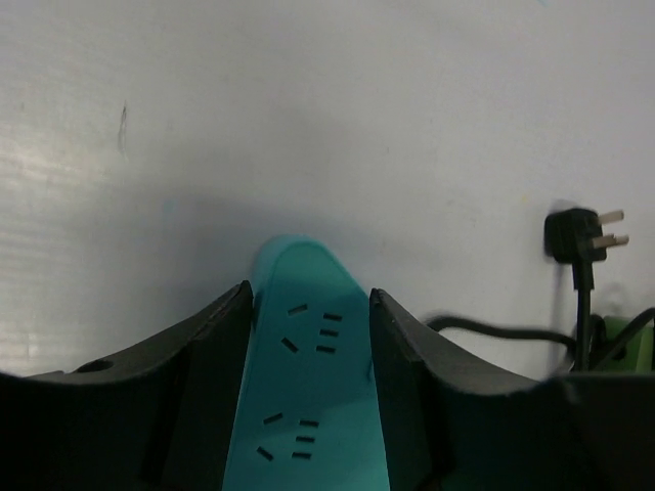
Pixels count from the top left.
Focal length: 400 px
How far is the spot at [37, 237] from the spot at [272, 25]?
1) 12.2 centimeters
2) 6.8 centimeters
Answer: 1) 12.2 centimeters
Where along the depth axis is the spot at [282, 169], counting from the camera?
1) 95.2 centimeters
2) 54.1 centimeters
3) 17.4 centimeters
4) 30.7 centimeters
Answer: 3) 17.4 centimeters
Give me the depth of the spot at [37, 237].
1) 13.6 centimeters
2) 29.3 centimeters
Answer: 1) 13.6 centimeters
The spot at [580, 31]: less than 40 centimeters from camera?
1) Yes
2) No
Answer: 1) Yes
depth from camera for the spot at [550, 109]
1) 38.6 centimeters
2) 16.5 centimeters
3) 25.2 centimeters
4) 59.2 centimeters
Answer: 3) 25.2 centimeters
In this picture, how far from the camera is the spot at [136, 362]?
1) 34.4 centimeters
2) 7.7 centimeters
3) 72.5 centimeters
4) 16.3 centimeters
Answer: 2) 7.7 centimeters
